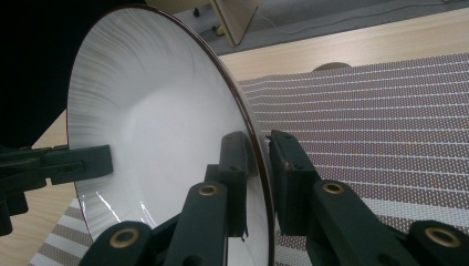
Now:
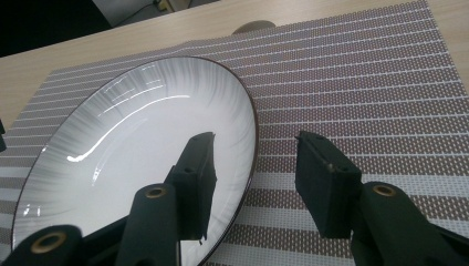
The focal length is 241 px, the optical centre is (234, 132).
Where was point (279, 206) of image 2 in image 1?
hidden
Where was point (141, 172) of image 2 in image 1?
hidden
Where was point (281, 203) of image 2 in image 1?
hidden
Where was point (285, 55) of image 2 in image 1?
[361, 94]
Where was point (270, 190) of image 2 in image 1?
hidden
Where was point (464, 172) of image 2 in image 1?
out of view
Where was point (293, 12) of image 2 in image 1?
[367, 56]
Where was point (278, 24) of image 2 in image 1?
[353, 66]
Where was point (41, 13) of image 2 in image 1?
hidden
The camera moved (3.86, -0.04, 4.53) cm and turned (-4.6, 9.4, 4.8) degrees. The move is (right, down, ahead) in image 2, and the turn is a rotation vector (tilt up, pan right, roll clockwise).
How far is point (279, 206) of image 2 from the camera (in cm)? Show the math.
Match in image 1: hidden, so can't triangulate
Estimated depth ≈ 14.7 cm
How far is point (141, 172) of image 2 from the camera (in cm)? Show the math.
Match in image 1: hidden, so can't triangulate
Estimated depth ≈ 19.5 cm
